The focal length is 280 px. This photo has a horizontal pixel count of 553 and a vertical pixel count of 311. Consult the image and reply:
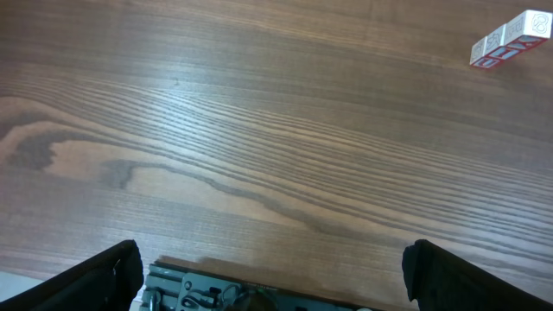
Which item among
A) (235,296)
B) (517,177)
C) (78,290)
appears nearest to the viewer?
(78,290)

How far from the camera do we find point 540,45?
0.402 m

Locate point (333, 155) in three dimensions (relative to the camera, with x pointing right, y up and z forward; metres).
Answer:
(0.079, 0.002, 0.395)

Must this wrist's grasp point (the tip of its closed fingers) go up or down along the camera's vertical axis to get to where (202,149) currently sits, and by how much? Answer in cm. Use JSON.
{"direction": "up", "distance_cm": 4.4}

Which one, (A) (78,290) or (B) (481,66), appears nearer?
(A) (78,290)

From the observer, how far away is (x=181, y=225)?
15.48 inches

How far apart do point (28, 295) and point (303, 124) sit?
0.360 m

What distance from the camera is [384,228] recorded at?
38.3cm

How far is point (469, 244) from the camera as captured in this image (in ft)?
1.233

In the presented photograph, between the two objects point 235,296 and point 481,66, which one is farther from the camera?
point 481,66

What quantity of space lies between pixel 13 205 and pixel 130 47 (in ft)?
0.943

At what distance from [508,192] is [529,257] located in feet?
0.292

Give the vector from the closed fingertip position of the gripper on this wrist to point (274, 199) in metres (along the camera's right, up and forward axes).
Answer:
(-0.004, -0.027, 0.297)

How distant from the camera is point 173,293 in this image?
1.219ft

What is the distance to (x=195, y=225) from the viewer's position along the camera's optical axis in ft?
1.288

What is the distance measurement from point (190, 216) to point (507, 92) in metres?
0.484

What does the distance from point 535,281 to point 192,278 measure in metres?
0.452

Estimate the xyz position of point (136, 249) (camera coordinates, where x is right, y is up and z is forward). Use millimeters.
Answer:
(-47, -31, 93)

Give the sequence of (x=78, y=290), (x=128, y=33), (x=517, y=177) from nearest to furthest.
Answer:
(x=78, y=290)
(x=517, y=177)
(x=128, y=33)

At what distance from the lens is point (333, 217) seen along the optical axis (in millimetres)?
387

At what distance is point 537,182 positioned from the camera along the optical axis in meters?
0.382

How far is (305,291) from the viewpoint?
38.0 centimetres

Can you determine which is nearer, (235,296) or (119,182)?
(235,296)

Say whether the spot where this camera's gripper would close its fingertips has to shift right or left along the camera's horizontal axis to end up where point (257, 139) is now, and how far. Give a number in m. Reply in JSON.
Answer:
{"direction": "left", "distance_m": 0.028}

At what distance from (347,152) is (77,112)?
1.321 feet

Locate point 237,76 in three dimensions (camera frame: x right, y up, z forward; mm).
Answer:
(-60, 117, 411)

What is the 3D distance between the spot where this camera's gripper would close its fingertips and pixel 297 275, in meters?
0.315
